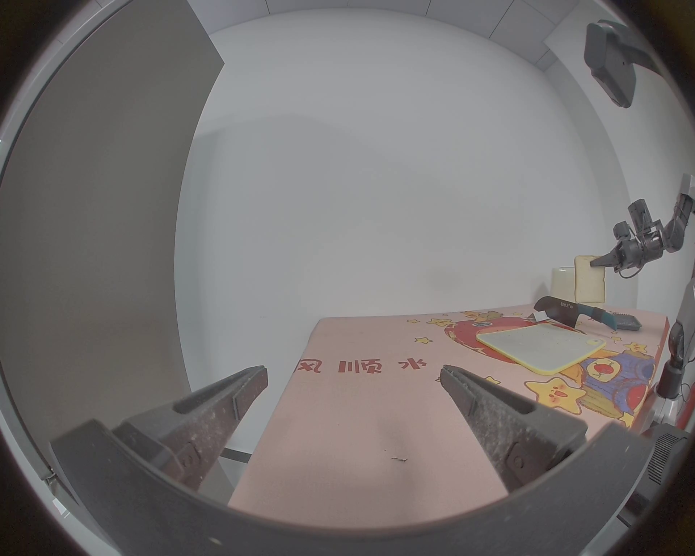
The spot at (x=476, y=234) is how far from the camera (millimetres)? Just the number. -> 626
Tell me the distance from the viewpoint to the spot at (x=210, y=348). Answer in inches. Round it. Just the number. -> 23
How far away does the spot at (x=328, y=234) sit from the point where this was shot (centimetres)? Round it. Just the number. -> 60
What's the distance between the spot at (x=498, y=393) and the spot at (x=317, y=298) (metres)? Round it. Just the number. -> 0.57
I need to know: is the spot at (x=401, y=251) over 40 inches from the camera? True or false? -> false
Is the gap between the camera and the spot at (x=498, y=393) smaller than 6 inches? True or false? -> true
